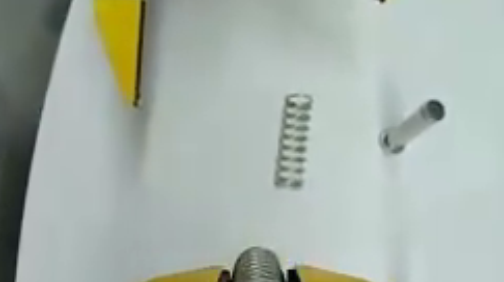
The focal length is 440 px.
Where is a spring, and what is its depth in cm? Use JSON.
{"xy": [297, 108], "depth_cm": 25.2}
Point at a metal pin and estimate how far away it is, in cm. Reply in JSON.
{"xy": [399, 137], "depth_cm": 22.8}
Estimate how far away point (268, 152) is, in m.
0.242
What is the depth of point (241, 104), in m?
0.253
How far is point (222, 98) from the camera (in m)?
0.253
